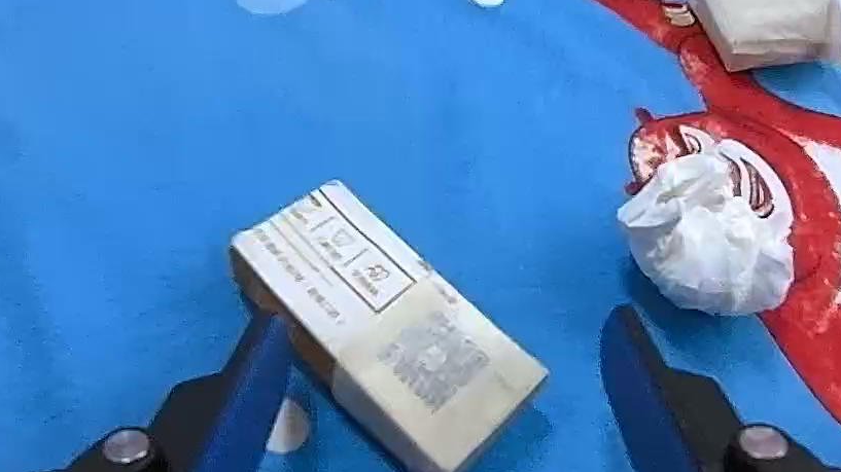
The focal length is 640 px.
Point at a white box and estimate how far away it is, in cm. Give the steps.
Location: (384, 332)
Opposite edges: (325, 382), (431, 265)
Apparent size = sqrt((431 - 325)^2 + (382 - 265)^2) = 158 px
Actual size: about 3.3 cm
Depth = focal length * actual size / apparent size = 640 * 3.3 / 158 = 13.4 cm
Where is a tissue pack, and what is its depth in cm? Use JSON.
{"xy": [765, 19], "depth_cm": 21.9}
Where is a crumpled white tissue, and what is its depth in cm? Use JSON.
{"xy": [708, 245], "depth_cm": 14.0}
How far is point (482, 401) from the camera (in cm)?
11.8
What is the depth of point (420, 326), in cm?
12.6
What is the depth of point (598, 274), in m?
0.16
